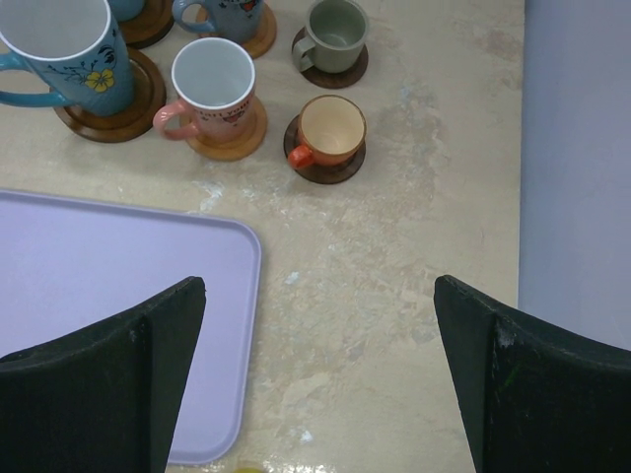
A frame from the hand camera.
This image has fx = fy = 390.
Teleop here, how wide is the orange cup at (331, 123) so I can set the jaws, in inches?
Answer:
roughly 2.5 in
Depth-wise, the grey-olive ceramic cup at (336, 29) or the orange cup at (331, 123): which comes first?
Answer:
the orange cup
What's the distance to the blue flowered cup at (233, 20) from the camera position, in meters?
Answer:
roughly 0.386 m
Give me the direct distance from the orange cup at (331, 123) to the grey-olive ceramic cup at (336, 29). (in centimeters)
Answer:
roughly 13.6 cm
